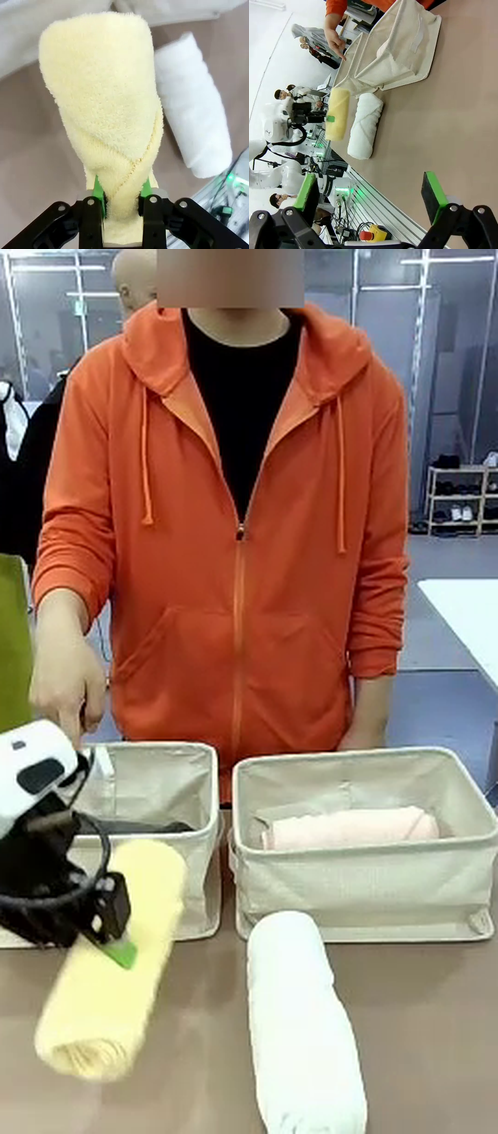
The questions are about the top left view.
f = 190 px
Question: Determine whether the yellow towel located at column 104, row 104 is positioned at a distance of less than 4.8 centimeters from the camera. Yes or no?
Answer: No.

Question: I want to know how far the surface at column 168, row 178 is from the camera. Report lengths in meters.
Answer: Around 0.317 meters.

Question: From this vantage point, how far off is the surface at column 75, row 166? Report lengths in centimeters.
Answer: Around 25.6 centimeters.

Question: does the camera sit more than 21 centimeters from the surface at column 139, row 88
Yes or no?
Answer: No.

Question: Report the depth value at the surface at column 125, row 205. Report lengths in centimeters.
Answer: Around 11.9 centimeters.

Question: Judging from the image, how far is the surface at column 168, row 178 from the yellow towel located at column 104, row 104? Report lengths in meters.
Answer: Around 0.258 meters.

